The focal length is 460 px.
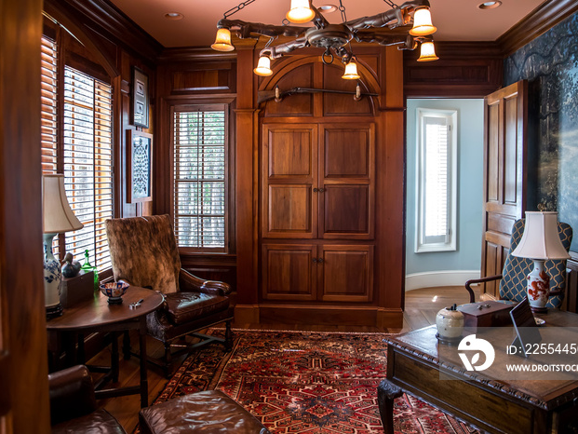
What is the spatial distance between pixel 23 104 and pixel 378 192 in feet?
13.1

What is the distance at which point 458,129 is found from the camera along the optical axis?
632 cm

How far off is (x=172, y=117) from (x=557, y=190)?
3703 millimetres

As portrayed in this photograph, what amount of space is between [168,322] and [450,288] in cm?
424

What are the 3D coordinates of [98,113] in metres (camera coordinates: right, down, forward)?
(-1.54, -0.84, 3.77)

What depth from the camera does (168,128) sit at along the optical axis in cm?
493

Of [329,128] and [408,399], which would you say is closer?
[408,399]

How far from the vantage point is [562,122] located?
367 centimetres

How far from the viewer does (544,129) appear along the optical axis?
3.97 m

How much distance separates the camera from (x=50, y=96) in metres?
3.10

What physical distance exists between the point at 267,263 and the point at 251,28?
2510mm

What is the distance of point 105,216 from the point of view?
12.9ft

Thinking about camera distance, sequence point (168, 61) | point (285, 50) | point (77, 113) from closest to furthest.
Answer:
point (285, 50) → point (77, 113) → point (168, 61)

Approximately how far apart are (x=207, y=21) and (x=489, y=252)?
137 inches

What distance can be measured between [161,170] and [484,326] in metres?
3.69

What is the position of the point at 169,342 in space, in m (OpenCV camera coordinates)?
(-0.85, 0.90, 3.34)

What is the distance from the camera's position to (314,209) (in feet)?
14.8

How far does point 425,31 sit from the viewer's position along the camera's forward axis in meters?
2.24

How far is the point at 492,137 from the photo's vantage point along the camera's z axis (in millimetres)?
4498

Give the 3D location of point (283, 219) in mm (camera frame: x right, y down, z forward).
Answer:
(-55, 23, 4567)

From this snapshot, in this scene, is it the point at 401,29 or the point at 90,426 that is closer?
the point at 90,426

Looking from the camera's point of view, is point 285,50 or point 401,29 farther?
point 401,29

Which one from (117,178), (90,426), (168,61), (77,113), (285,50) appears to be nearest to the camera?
(90,426)
